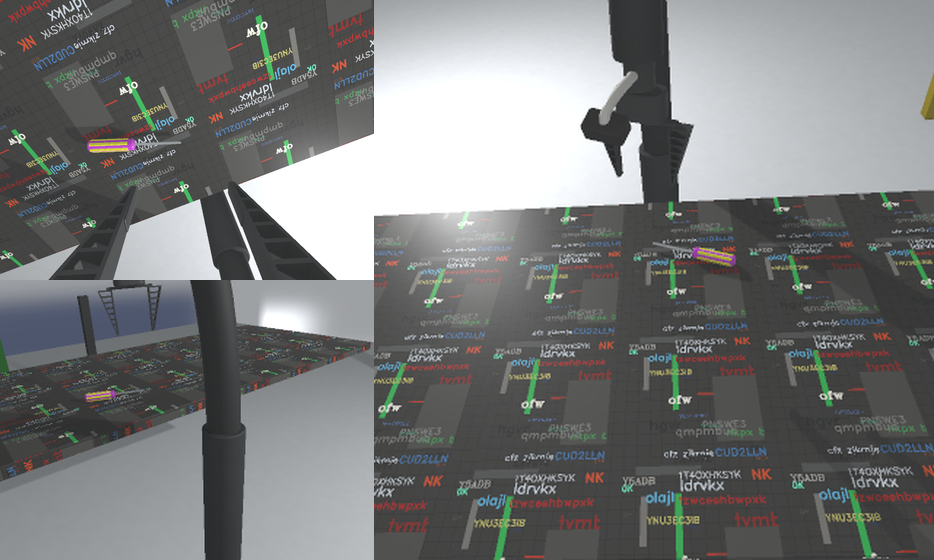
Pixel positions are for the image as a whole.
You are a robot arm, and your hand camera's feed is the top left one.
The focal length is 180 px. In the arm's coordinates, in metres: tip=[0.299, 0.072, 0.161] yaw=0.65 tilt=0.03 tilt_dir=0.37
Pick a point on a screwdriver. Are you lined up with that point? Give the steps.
Screwdriver: pixel (119, 144)
Spot straight below the gripper: (177, 131)
Offset right in the picture ≈ -0.101 m
Offset up in the picture ≈ -0.011 m
Picture right, in the arm's axes = (cos(yaw), sin(yaw)) = (cos(0.65), sin(0.65)) = (0.796, 0.605)
Picture up, in the arm's axes = (-sin(yaw), cos(yaw)) = (-0.605, 0.796)
Move = offset right × picture right + offset up × picture up = -0.101 × (0.796, 0.605) + (-0.011) × (-0.605, 0.796) = (-0.074, -0.070) m
Goal = tip + move = (0.299, 0.072) + (-0.074, -0.070) = (0.225, 0.002) m
Distance to move = √((-0.074)² + (-0.070)²) = 0.102 m
Lined up (within 0.02 m)? 0.102 ≥ 0.02, so no
